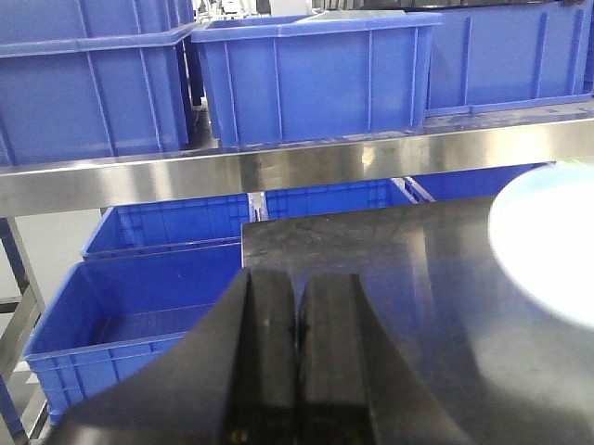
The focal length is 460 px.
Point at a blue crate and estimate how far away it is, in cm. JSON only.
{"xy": [118, 311], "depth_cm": 122.6}
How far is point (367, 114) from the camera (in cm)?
69.1
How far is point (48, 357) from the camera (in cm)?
83.2
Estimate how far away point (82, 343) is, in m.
1.065
